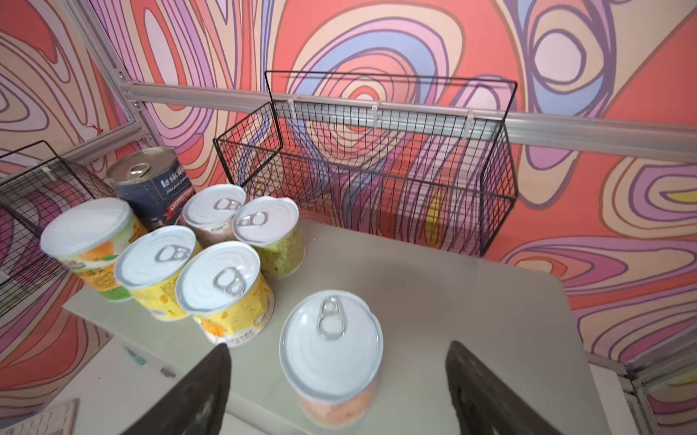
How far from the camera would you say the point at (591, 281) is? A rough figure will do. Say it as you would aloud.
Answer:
Forty-five centimetres
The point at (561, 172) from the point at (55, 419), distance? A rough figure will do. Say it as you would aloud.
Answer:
One hundred three centimetres
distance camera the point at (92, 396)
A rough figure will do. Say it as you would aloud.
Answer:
Fifty-three centimetres
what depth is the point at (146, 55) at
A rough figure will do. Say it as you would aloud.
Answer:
Fifty-three centimetres
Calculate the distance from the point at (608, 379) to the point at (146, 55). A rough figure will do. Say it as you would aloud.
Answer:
One hundred sixteen centimetres
